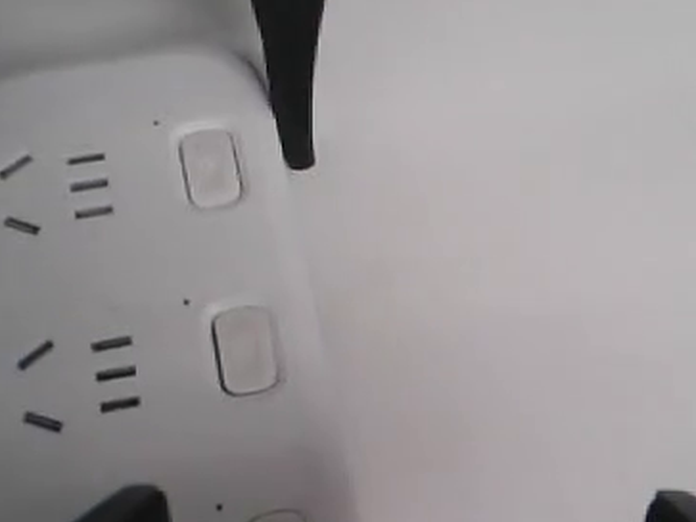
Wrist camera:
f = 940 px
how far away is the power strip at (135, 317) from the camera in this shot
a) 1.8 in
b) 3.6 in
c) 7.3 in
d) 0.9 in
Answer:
c) 7.3 in
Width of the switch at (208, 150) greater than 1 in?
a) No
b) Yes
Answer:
a) No
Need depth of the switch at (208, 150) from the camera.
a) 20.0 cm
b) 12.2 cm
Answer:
a) 20.0 cm
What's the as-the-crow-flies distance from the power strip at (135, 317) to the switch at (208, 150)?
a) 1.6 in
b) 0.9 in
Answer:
a) 1.6 in
